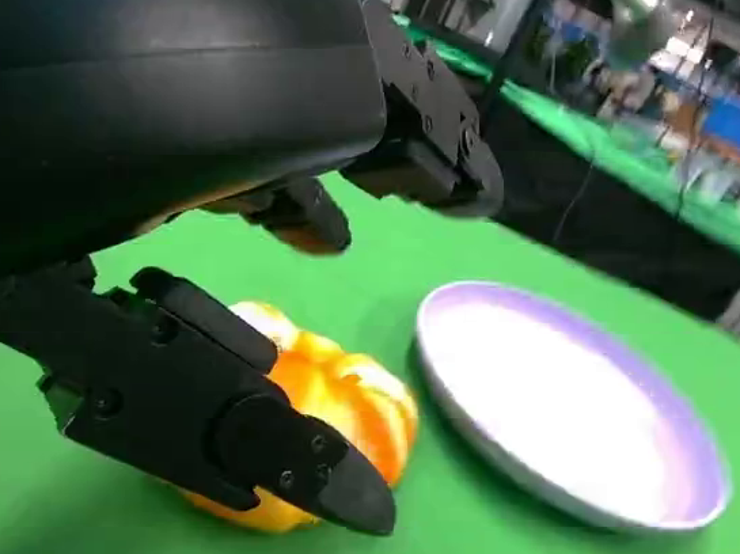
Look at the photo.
[request] The spot at (490, 12) vs the spot at (466, 57): is the first one nearer the camera?
[A] Yes
[B] No
[reply] B
[request] What distance separates the spot at (534, 106) from the camera?
[A] 358.1 inches
[B] 40.4 inches
[C] 173.1 inches
[D] 83.7 inches
[reply] B
[request] For this image, determine the depth of the spot at (145, 494).
[A] 7.1 inches
[B] 2.6 inches
[C] 4.3 inches
[reply] A
[request] Measured from the camera, is the spot at (314, 330) farther than the spot at (691, 272)?
[A] No
[B] Yes
[reply] A
